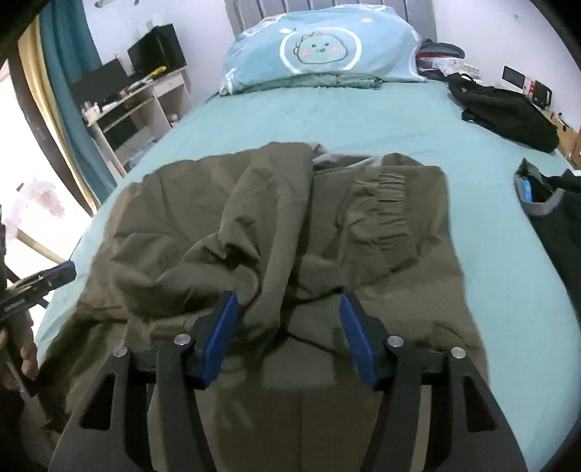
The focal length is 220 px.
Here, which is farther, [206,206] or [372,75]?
[372,75]

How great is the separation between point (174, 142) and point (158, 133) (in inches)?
46.54

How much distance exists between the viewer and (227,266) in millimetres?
152

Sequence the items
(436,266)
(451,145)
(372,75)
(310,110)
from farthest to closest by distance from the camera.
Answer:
(372,75) → (310,110) → (451,145) → (436,266)

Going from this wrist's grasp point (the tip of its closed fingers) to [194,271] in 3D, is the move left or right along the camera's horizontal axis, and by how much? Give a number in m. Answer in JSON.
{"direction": "left", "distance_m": 0.065}

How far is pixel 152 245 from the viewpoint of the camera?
0.17 metres

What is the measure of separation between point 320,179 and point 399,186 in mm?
86

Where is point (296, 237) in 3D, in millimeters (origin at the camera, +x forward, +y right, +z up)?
(163, 6, 2)

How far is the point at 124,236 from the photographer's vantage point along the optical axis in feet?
0.60

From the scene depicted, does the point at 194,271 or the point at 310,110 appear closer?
the point at 194,271

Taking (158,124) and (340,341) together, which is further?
(158,124)

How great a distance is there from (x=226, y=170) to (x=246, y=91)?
0.81m

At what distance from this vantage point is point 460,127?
14.35 inches

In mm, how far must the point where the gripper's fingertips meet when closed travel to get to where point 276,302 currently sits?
12

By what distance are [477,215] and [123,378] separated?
35.9 cm

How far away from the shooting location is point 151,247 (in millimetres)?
168

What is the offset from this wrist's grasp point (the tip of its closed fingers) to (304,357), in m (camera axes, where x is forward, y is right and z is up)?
(0.034, 0.012, -0.059)

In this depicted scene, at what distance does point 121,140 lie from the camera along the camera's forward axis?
1.22m

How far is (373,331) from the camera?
0.08 m

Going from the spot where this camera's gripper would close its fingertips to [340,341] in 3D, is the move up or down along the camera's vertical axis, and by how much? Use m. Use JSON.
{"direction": "down", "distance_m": 0.044}

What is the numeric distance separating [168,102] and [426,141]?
1.90 metres

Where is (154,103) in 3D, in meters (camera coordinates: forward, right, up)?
(1.152, -0.965, 0.987)

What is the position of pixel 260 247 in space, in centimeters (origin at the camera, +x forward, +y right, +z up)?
(15.5, -2.0, -0.5)

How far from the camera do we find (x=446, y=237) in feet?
0.55

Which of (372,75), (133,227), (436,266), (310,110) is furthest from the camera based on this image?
(372,75)

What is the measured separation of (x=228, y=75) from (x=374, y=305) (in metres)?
1.16

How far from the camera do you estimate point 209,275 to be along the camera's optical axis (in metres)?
0.14
